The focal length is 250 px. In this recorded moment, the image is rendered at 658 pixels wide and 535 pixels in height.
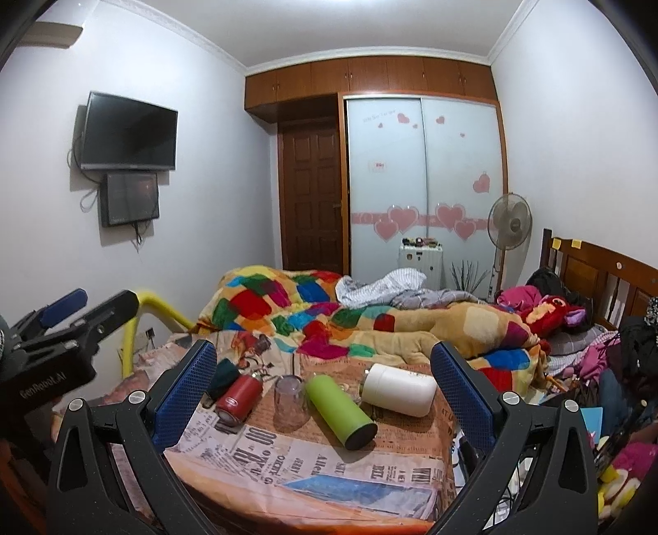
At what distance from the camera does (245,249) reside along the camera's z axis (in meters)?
2.516

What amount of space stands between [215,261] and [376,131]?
5.954 feet

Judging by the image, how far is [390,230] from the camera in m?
2.204

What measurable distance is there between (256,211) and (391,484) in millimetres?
2737

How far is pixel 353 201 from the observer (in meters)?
2.231

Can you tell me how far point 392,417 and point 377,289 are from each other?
2.650ft

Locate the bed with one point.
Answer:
(596,268)

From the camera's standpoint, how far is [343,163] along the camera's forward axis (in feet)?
6.962

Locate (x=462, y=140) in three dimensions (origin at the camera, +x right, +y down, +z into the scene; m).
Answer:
(1.260, -1.164, 1.781)

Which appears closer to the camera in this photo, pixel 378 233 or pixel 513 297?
pixel 513 297

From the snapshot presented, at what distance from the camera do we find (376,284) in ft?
4.076

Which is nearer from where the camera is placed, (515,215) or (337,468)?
(337,468)

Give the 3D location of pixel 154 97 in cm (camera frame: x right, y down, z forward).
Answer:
(-109.1, -114.3, 109.7)

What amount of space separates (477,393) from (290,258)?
10.411 ft

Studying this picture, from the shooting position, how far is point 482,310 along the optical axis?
71.7 centimetres

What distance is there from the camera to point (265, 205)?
289.5 centimetres

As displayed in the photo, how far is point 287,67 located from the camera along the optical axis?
1.953m

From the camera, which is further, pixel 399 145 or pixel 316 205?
pixel 316 205
